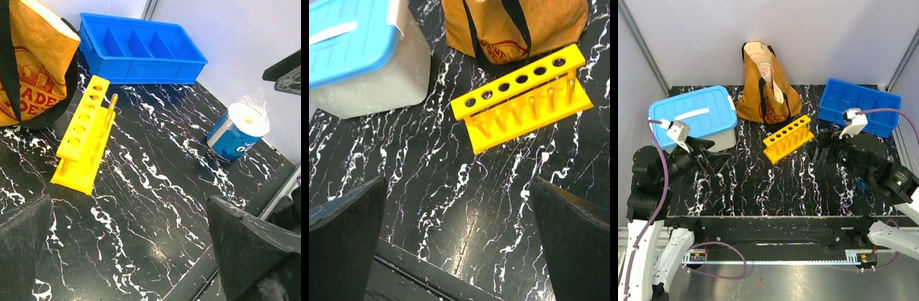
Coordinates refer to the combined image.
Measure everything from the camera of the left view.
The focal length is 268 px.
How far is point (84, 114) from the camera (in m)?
0.509
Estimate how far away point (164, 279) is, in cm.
47.2
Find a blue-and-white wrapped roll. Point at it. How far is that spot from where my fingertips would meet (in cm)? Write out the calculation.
Where the fingertips would meet: at (127, 201), depth ≈ 14.9 cm
Blue-and-white wrapped roll: at (239, 130), depth ≈ 62.2 cm
Forward = object depth - fingertip depth = 62.2 - 14.9 = 47.3 cm
Right of the fingertips ≈ 25.7 cm
Down from the fingertips ≈ -10.4 cm
Distance = sqrt(forward^2 + right^2 + down^2) = sqrt(47.3^2 + 25.7^2 + (-10.4)^2) = 54.8 cm
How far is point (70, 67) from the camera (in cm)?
48.1
